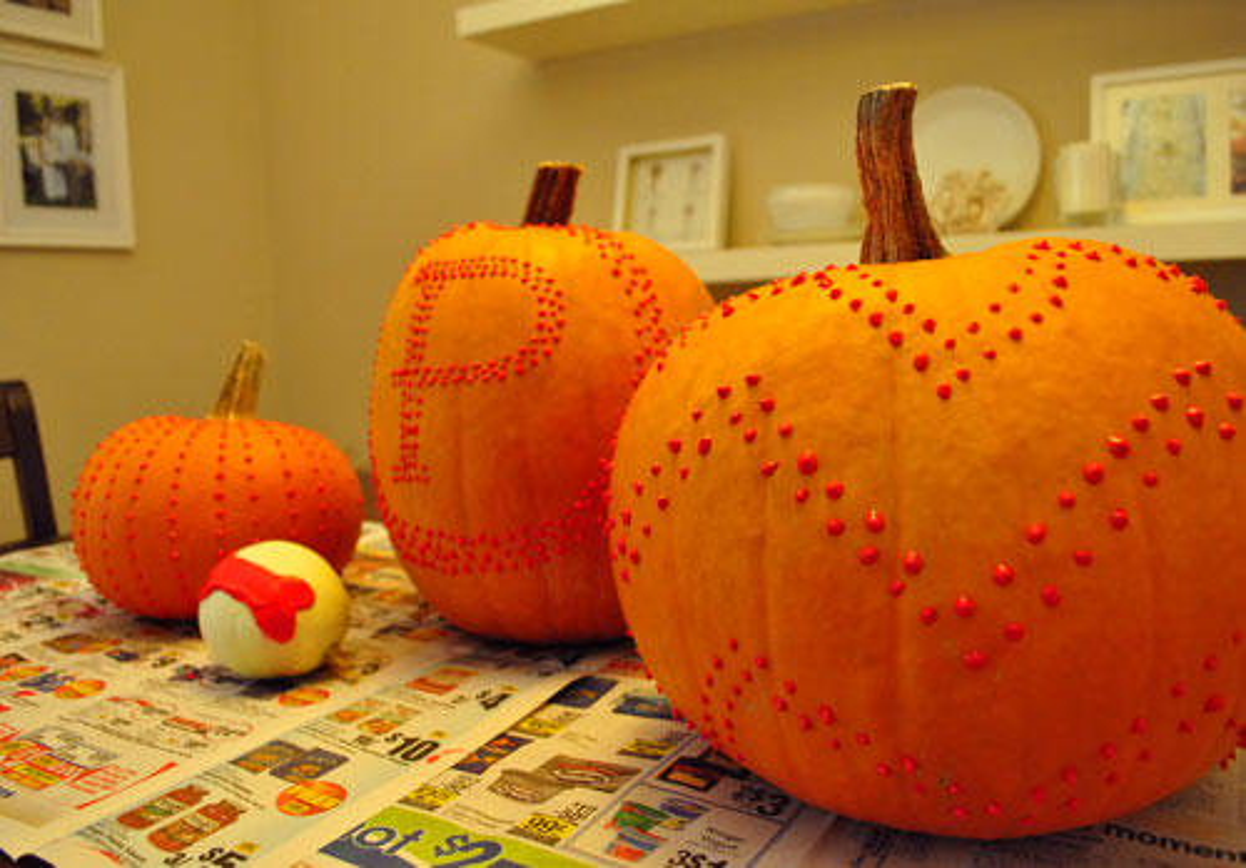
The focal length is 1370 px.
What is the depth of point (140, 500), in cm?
153.3
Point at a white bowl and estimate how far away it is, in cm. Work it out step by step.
Position in the image: (811, 208)
Edges: (768, 208), (856, 205)
Size in pixels = sqrt((856 - 768)^2 + (208 - 205)^2) = 88 px
Real size: about 13.6 cm
Depth = focal length * real size / size in pixels = 1370 * 13.6 / 88 = 211.7 cm
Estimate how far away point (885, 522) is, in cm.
110.0
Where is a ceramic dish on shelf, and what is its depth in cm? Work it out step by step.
Position in the image: (975, 158)
Edges: (960, 88), (990, 230)
Size in pixels = sqrt((990 - 960)^2 + (230 - 88)^2) = 145 px
Real size: about 22.3 cm
Depth = focal length * real size / size in pixels = 1370 * 22.3 / 145 = 210.7 cm
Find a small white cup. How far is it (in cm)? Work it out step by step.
Position in the image: (1087, 183)
Edges: (1085, 225), (1087, 143)
Size in pixels = sqrt((1087 - 1085)^2 + (225 - 143)^2) = 82 px
Real size: about 11.6 cm
Depth = focal length * real size / size in pixels = 1370 * 11.6 / 82 = 193.8 cm
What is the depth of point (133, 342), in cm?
285.1
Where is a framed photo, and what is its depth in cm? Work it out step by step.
Position in the image: (674, 190)
Edges: (616, 185), (726, 198)
Size in pixels = sqrt((726 - 616)^2 + (198 - 185)^2) = 111 px
Real size: about 19.3 cm
Depth = focal length * real size / size in pixels = 1370 * 19.3 / 111 = 238.2 cm
